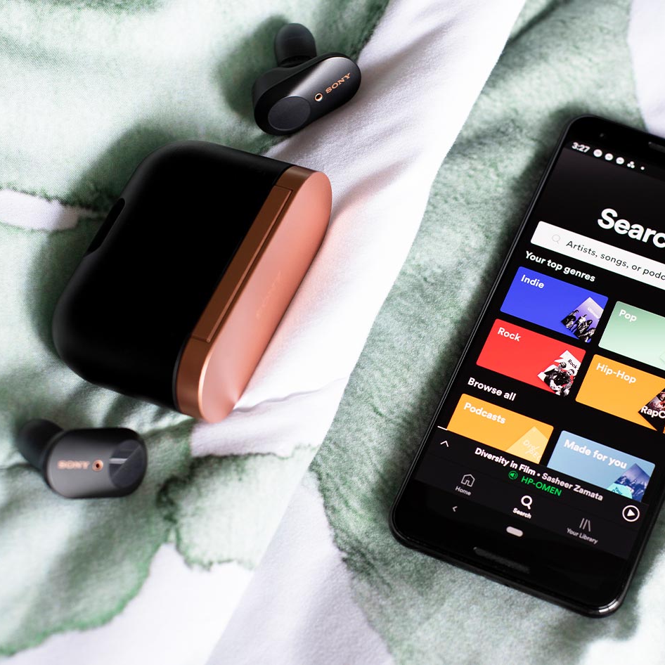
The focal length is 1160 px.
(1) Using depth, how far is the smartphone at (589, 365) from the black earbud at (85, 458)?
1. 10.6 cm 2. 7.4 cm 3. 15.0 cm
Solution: 3
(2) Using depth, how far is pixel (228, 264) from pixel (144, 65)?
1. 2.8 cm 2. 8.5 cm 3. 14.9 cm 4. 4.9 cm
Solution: 2
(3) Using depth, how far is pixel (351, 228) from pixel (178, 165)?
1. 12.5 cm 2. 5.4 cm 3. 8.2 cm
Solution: 2
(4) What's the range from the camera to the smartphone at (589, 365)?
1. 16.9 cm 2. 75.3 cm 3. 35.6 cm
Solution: 3
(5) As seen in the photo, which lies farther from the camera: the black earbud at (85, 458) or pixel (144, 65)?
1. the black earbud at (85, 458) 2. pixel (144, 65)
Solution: 2
